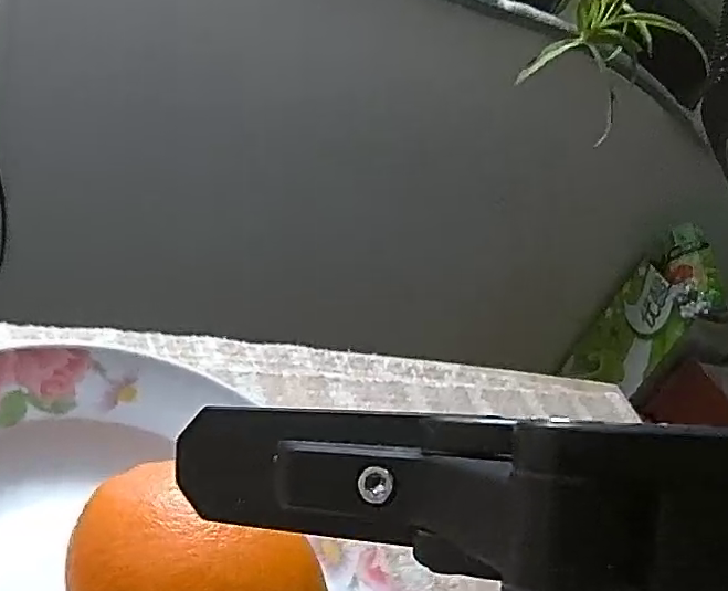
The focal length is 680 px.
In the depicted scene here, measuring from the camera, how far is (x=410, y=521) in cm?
7.4

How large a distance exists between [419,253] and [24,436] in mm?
553

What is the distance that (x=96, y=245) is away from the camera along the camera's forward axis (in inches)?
21.65

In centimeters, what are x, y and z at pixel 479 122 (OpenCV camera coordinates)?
(11.6, -16.9, 63.7)

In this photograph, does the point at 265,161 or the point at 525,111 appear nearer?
the point at 265,161

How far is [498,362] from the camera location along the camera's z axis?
2.952 feet

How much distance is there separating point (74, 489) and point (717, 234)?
96.5cm

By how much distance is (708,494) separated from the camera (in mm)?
55

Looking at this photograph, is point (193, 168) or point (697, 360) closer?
point (193, 168)

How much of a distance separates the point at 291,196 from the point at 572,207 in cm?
34.5

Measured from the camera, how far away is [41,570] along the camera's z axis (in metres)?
0.17

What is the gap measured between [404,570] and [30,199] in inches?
16.39

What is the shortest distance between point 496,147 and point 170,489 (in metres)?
0.58

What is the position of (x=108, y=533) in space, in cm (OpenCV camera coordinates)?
(-5.8, 5.4, 14.1)

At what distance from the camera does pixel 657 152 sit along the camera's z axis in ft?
2.49

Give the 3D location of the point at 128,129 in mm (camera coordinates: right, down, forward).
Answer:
(-175, -136, 499)

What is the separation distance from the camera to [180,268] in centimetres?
60.3

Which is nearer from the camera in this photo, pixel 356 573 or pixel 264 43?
pixel 356 573

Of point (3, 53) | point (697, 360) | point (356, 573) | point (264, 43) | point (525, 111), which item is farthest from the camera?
point (697, 360)

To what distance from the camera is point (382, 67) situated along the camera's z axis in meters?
0.56

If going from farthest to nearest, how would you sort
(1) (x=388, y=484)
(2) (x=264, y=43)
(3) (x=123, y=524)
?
(2) (x=264, y=43) > (3) (x=123, y=524) > (1) (x=388, y=484)

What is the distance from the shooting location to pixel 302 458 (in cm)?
8.3

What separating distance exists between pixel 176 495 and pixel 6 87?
15.93 inches
